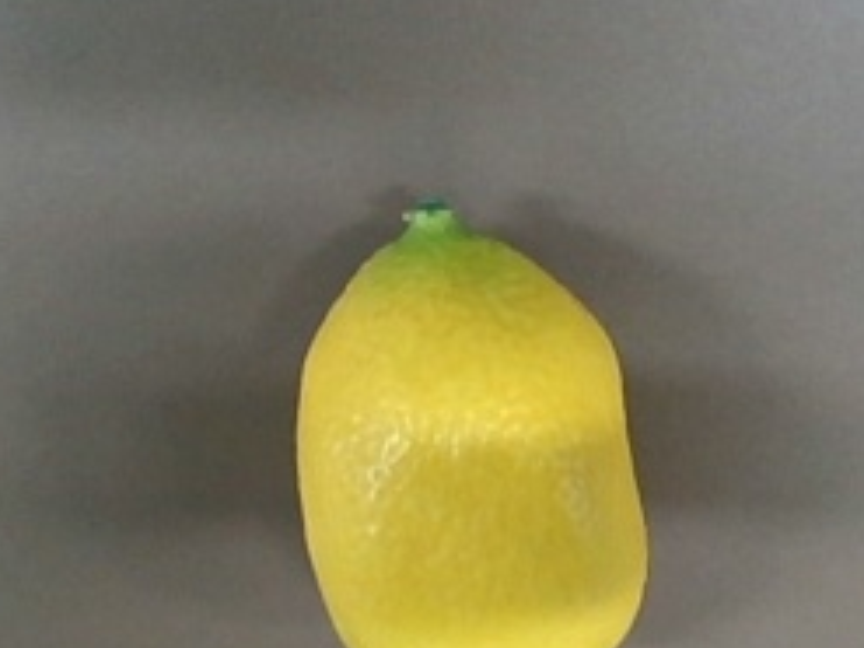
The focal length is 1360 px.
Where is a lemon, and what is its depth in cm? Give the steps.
Pixel: (459, 439)
Endpoints: (301, 486), (626, 435)
Size in pixels = √((626 - 301)² + (486 - 435)²) = 329 px
Actual size ≈ 5.7 cm
Distance from the camera = focal length · actual size / size in pixels = 1360 · 5.7 / 329 = 23.6 cm
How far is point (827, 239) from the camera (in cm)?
26.4
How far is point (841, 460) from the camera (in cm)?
27.5
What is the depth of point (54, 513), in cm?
28.8
